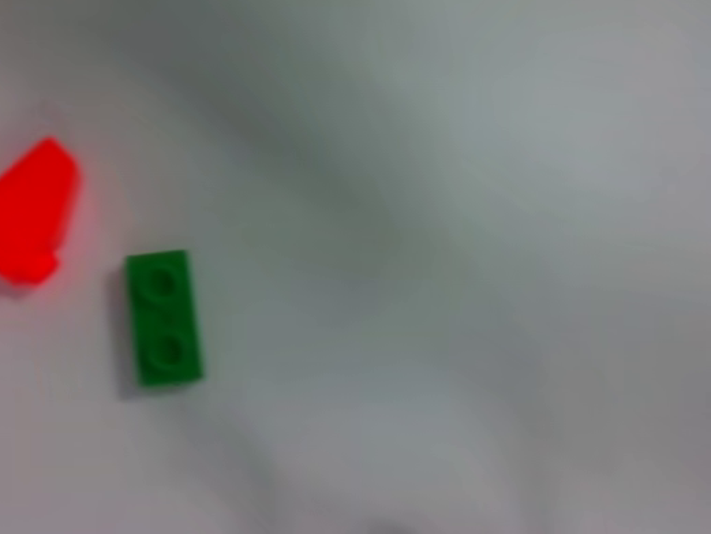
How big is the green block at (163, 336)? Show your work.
Real size ≈ 3.3 cm
Edge pixels: (154, 253), (169, 389)
Size in the image = √((169 - 154)² + (389 - 253)²) = 137 px
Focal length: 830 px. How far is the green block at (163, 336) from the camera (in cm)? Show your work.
Depth = focal length · real size / size in the image = 830 · 3.3 / 137 = 20.0 cm
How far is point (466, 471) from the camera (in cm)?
20.7
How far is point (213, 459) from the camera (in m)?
0.201
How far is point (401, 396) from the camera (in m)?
0.209
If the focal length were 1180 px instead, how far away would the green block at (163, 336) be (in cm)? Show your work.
Depth = focal length · real size / size in the image = 1180 · 3.3 / 137 = 28.4 cm
